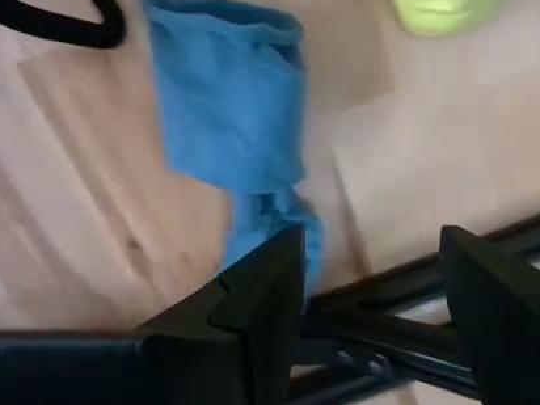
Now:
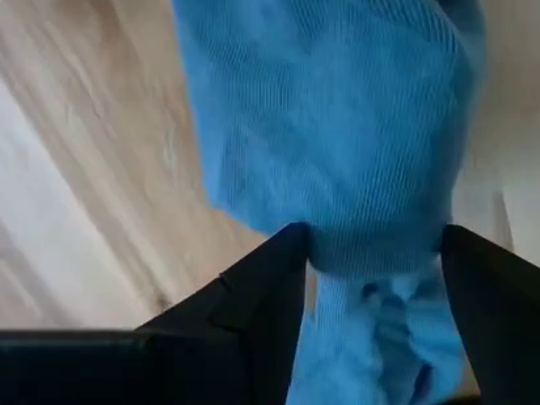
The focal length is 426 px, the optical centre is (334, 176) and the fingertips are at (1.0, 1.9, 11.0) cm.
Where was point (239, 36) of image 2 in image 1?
[190, 70]
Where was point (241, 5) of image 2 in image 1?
[191, 54]
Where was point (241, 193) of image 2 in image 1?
[189, 155]
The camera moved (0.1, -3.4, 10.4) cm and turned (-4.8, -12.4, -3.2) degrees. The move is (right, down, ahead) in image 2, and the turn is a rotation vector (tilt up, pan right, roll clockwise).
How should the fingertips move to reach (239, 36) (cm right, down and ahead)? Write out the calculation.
In image 1: (190, 70)
Lens distortion: small
Without the rotation = (190, 70) rotated by (4.8, 12.4, 3.2) degrees = (292, 32)
Parallax in x = 292 - 239 = 53 px
Pixels from centre = 292 - 334 = -42 px
Depth = (focal length * move right - pixels from centre * move ahead) / parallax = (426 * 0.1 - (-42) * 10.4) / 53 = (42.6 - (-436.8)) / 53 = 479.4 / 53 = 9.0 cm
Right of the camera = (x - centre x) * depth / focal length = (239 - 334) * 9.0 / 426 = -2.0 cm
Down from the camera = (y - centre y) * depth / focal length = (36 - 176) * 9.0 / 426 = -3.0 cm
From the fingertips = (right, down, depth) - fingertips = (-2.0, -3.0, 9.0) - (1.0, 1.9, 11.0) = (-3.0, -4.9, -2.0) cm
If I closed now, would that point be between the fingertips? no
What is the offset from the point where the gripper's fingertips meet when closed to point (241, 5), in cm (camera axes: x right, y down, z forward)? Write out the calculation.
In image 1: (191, 54)
Lens distortion: small
Without the rotation = (191, 54) rotated by (4.8, 12.4, 3.2) degrees = (293, 16)
Parallax in x = 293 - 241 = 52 px
Pixels from centre = 293 - 334 = -41 px
Depth = (focal length * move right - pixels from centre * move ahead) / parallax = (426 * 0.1 - (-41) * 10.4) / 52 = (42.6 - (-426.4)) / 52 = 469 / 52 = 9.0 cm
Right of the camera = (x - centre x) * depth / focal length = (241 - 334) * 9.0 / 426 = -2.0 cm
Down from the camera = (y - centre y) * depth / focal length = (5 - 176) * 9.0 / 426 = -3.6 cm
From the fingertips = (right, down, depth) - fingertips = (-2.0, -3.6, 9.0) - (1.0, 1.9, 11.0) = (-3.0, -5.5, -2.0) cm
If I closed now, would that point be between the fingertips? no
